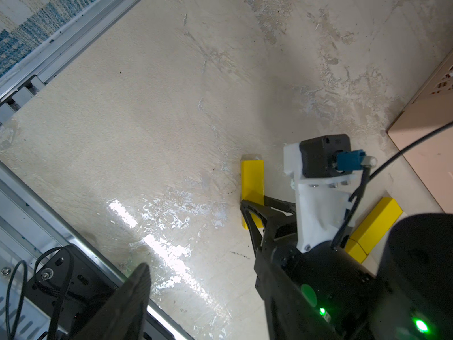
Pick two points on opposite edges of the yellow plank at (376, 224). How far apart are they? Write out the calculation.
Physical size ~ 9.0 cm
Opposite edges: (359, 245), (395, 201)
Size in the image = sqrt((395 - 359)**2 + (245 - 201)**2) = 57 px
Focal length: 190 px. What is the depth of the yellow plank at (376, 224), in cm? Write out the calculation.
Distance from the camera = focal length * physical size / size in the image = 190 * 9.0 / 57 = 30.0 cm
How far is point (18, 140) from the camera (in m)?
0.228
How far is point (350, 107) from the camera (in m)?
0.307
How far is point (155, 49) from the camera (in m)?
0.254
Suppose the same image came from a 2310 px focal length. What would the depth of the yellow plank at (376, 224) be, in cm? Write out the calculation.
Distance from the camera = focal length * physical size / size in the image = 2310 * 9.0 / 57 = 364.7 cm
